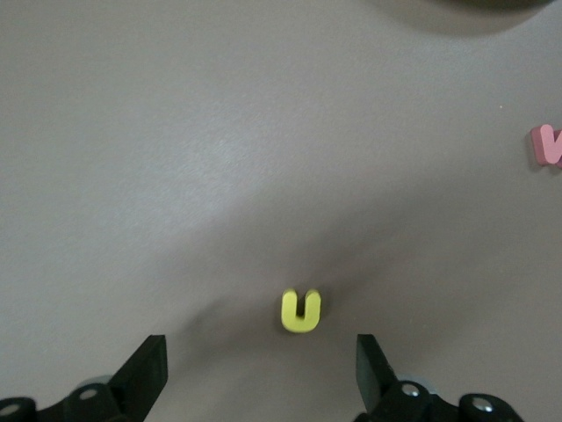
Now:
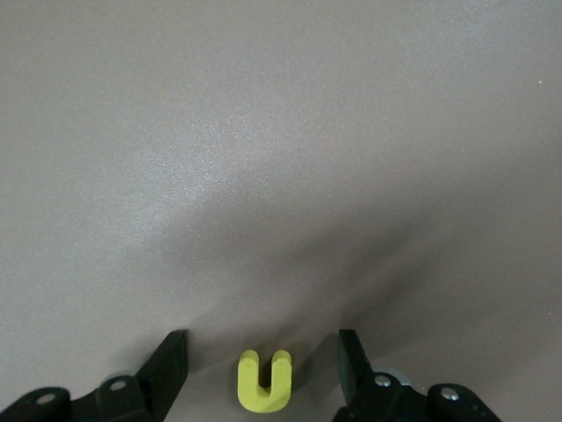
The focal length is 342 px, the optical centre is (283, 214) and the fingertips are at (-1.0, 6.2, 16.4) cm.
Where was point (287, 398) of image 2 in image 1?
[316, 322]
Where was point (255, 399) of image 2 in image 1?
[294, 322]
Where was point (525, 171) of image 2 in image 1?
[489, 169]
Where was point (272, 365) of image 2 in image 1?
[306, 299]
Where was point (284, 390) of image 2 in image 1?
[315, 317]
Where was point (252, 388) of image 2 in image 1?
[292, 314]
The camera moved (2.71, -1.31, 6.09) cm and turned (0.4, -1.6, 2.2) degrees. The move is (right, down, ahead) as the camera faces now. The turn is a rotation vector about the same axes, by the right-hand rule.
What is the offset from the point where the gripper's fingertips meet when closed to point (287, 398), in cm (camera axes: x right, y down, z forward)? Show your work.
In image 1: (316, 322)
Lens distortion: small
Without the rotation = (316, 322) rotated by (-0.4, 1.6, -2.2) degrees = (330, 323)
Shift in y = 323 - 398 = -75 px
Pixels from centre = 323 - 214 = 109 px
Depth = (focal length × move down - pixels from centre × move ahead) / shift = (342 × (-1.31) - 109 × 6.09) / (-75) = (-448.02 - 663.81) / (-75) = -1111.83 / (-75) = 14.8 cm
Right of the camera = (x - centre x) × depth / focal length = (287 - 283) × 14.8 / 342 = 0.2 cm
Down from the camera = (y - centre y) × depth / focal length = (398 - 214) × 14.8 / 342 = 8.0 cm
From the fingertips = (right, down, depth) - fingertips = (0.2, 8.0, 14.8) - (-1.0, 6.2, 16.4) = (1.2, 1.8, -1.6) cm
Would the fingertips close on that exact spot? maybe
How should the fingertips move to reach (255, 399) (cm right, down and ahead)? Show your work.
In image 1: (294, 322)
Lens distortion: small
Without the rotation = (294, 322) rotated by (-0.4, 1.6, -2.2) degrees = (308, 324)
Shift in y = 324 - 399 = -75 px
Pixels from centre = 324 - 214 = 110 px
Depth = (focal length × move down - pixels from centre × move ahead) / shift = (342 × (-1.31) - 110 × 6.09) / (-75) = (-448.02 - 669.9) / (-75) = -1117.92 / (-75) = 14.9 cm
Right of the camera = (x - centre x) × depth / focal length = (255 - 283) × 14.9 / 342 = -1.2 cm
Down from the camera = (y - centre y) × depth / focal length = (399 - 214) × 14.9 / 342 = 8.1 cm
From the fingertips = (right, down, depth) - fingertips = (-1.2, 8.1, 14.9) - (-1.0, 6.2, 16.4) = (-0.2, 1.9, -1.5) cm
Would the fingertips close on that exact spot? maybe
